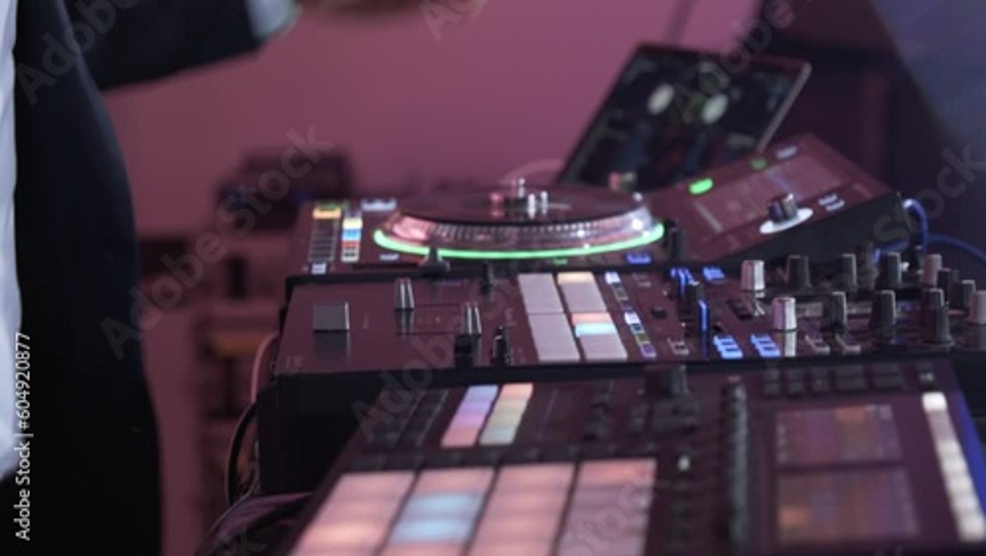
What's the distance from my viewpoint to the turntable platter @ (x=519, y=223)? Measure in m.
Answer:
Roughly 1.77 m from the viewpoint.
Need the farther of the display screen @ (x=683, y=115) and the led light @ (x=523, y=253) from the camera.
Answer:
Probably the display screen.
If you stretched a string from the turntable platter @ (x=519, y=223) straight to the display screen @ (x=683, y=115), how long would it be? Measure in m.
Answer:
About 0.36 m, straight-line.
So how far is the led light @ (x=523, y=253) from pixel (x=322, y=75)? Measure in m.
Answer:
Around 1.01 m, point to point.
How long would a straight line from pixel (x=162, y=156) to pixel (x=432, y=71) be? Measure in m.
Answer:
It comes to 0.31 m.
